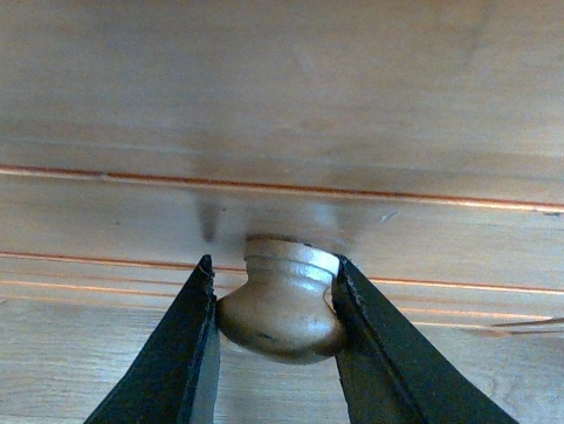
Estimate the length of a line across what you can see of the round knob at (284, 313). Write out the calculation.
Actual size ~ 2.1 cm
Edges: (267, 356), (311, 246)
Size in the image = sqrt((311 - 267)**2 + (356 - 246)**2) = 118 px
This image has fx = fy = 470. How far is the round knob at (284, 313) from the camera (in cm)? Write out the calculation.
Distance = focal length * actual size / size in the image = 470 * 2.1 / 118 = 8.4 cm
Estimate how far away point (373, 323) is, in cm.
7.5
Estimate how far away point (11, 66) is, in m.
0.049
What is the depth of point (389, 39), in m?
0.042
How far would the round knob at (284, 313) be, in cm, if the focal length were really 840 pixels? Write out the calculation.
Distance = focal length * actual size / size in the image = 840 * 2.1 / 118 = 14.9 cm
